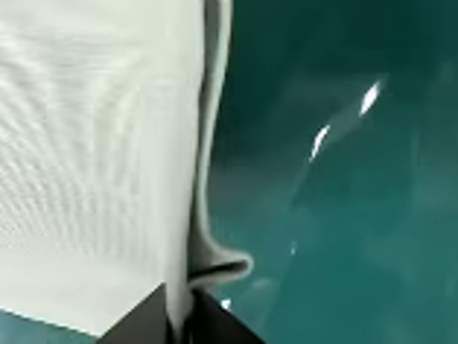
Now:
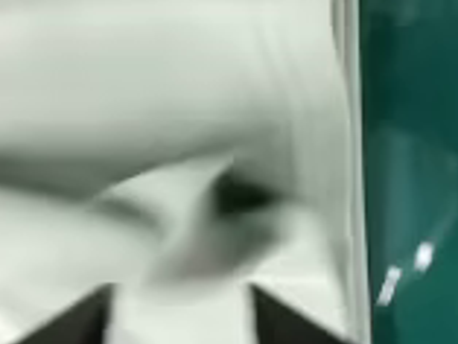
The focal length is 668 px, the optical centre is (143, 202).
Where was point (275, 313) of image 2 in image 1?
on the gripper
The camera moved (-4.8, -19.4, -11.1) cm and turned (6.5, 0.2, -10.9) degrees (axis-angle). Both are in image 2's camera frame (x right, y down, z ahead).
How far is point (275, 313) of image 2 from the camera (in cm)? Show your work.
In image 1: it moves with the camera, so can't triangulate
Depth: about 15.4 cm
